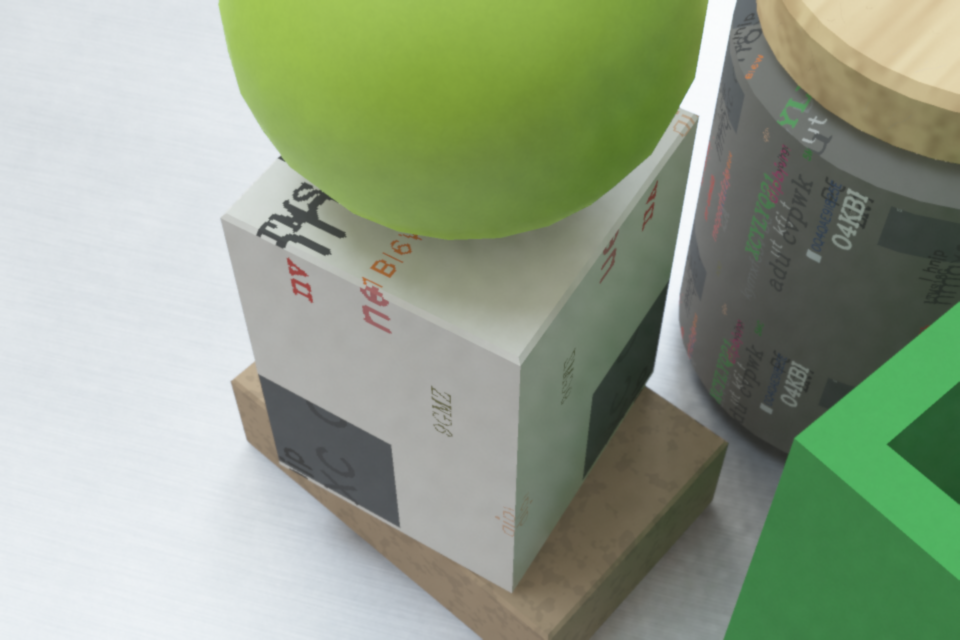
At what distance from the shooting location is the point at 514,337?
0.644ft

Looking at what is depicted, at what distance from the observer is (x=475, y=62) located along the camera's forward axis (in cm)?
16.2

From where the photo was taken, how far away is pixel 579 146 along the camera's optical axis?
0.565ft

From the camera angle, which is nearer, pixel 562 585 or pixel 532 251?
pixel 532 251

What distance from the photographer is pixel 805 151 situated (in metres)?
0.23

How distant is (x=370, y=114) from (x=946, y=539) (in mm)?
87

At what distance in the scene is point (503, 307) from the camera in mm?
200

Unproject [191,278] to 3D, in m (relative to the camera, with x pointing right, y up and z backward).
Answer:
(-0.073, 0.010, -0.337)

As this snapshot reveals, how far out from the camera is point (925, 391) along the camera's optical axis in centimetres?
17.2

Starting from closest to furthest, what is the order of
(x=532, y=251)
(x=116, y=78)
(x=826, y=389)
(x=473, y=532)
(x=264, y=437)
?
1. (x=532, y=251)
2. (x=473, y=532)
3. (x=826, y=389)
4. (x=264, y=437)
5. (x=116, y=78)

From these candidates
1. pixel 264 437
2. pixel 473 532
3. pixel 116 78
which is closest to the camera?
pixel 473 532

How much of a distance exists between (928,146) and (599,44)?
0.270 ft

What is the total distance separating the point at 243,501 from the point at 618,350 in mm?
101

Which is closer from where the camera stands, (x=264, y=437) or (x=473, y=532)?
(x=473, y=532)

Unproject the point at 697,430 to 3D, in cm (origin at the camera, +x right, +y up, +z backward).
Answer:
(4.6, -2.3, -27.9)

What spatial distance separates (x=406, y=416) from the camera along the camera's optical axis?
0.742 feet

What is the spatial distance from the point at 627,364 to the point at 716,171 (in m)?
0.04

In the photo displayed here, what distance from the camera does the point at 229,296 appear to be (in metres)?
0.33

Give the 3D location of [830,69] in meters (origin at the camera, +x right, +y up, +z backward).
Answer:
(0.059, 0.042, -0.224)

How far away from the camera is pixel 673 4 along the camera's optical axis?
172mm

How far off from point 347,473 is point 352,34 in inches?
4.53

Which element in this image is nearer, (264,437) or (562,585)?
(562,585)

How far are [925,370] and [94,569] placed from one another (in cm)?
18.9
